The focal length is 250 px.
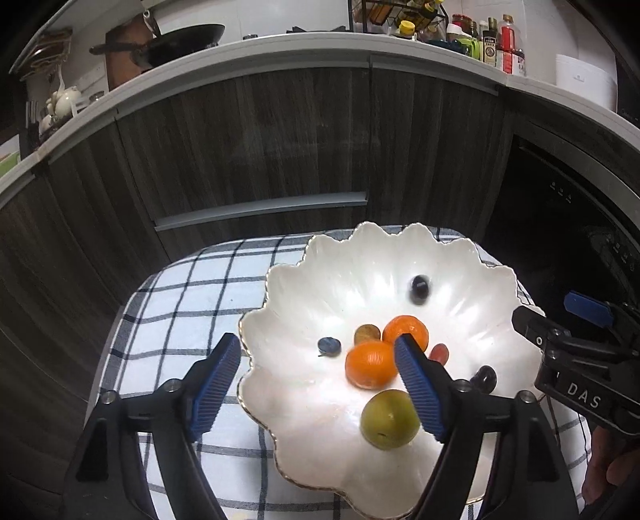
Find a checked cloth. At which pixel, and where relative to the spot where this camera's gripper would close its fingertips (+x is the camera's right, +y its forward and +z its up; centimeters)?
(188, 288), offset (-17.8, 17.9, 1.2)

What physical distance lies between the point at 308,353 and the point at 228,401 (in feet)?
0.305

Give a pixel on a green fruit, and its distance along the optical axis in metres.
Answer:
[389,418], 0.144 metres

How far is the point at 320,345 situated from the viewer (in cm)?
23.0

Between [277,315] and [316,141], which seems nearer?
[277,315]

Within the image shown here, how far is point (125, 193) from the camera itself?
49.1 centimetres

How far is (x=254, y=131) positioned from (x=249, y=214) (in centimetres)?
21.1

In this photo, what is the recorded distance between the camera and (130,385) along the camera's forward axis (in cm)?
20.1

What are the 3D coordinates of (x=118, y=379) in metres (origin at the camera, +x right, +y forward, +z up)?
(-0.238, 0.203, -0.128)

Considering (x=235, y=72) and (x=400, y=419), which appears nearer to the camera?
(x=400, y=419)

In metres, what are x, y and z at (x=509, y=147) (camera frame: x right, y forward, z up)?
(0.515, 0.439, 0.333)

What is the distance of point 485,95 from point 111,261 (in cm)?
123.4

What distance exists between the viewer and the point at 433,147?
0.498 meters

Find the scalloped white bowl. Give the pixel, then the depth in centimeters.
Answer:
[359, 256], 27.7 centimeters

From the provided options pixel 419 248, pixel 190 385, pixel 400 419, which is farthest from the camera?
pixel 419 248

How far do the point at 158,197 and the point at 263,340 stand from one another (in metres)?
0.550

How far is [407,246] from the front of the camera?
0.274 m

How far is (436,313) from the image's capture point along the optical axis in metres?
0.255

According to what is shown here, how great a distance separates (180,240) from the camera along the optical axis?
2.047 ft

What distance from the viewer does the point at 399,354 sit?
106 millimetres
